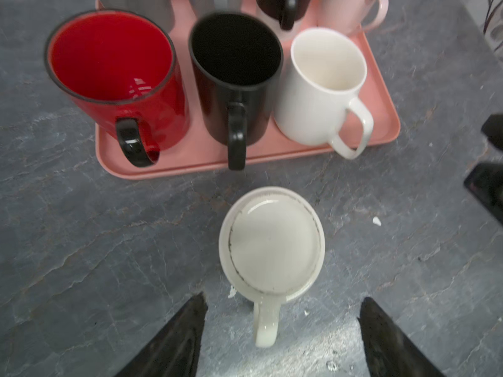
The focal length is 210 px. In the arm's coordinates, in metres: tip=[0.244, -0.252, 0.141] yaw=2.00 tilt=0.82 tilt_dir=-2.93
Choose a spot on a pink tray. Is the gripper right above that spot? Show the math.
Pink tray: at (197, 155)
Going straight down, the gripper lands at: (262, 292)
Gap right in the image ≈ -0.067 m
Gap up in the image ≈ 0.130 m
Image right, in the arm's axes = (cos(yaw), sin(yaw)) = (cos(2.00), sin(2.00)) = (-0.416, 0.909)
Image up, in the arm's axes = (-sin(yaw), cos(yaw)) = (-0.909, -0.416)
Move = gap right × image right + gap up × image up = -0.067 × (-0.416, 0.909) + 0.130 × (-0.909, -0.416) = (-0.090, -0.115) m
Target = tip + move = (0.244, -0.252) + (-0.090, -0.115) = (0.154, -0.367) m
Distance to move = √((-0.090)² + (-0.115)²) = 0.146 m
Lined up (within 0.02 m)? 0.146 ≥ 0.02, so no
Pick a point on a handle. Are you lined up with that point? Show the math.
Handle: at (266, 313)
Going straight down, the gripper lands at: (262, 292)
Gap right in the image ≈ 0.004 m
Gap up in the image ≈ -0.013 m
Image right, in the arm's axes = (cos(yaw), sin(yaw)) = (cos(2.00), sin(2.00)) = (-0.416, 0.909)
Image up, in the arm's axes = (-sin(yaw), cos(yaw)) = (-0.909, -0.416)
Move = gap right × image right + gap up × image up = 0.004 × (-0.416, 0.909) + (-0.013) × (-0.909, -0.416) = (0.010, 0.009) m
Target = tip + move = (0.244, -0.252) + (0.010, 0.009) = (0.254, -0.243) m
Distance to move = √(0.010² + 0.009²) = 0.013 m
Lined up (within 0.02 m)? 0.013 < 0.02, so yes
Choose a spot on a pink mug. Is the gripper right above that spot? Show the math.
Pink mug: at (341, 16)
Going straight down, the gripper lands at: (262, 292)
Gap right in the image ≈ 0.112 m
Gap up in the image ≈ 0.333 m
Image right, in the arm's axes = (cos(yaw), sin(yaw)) = (cos(2.00), sin(2.00)) = (-0.416, 0.909)
Image up, in the arm's axes = (-sin(yaw), cos(yaw)) = (-0.909, -0.416)
Move = gap right × image right + gap up × image up = 0.112 × (-0.416, 0.909) + 0.333 × (-0.909, -0.416) = (-0.349, -0.037) m
Target = tip + move = (0.244, -0.252) + (-0.349, -0.037) = (-0.105, -0.289) m
Distance to move = √((-0.349)² + (-0.037)²) = 0.351 m
Lined up (within 0.02 m)? 0.351 ≥ 0.02, so no
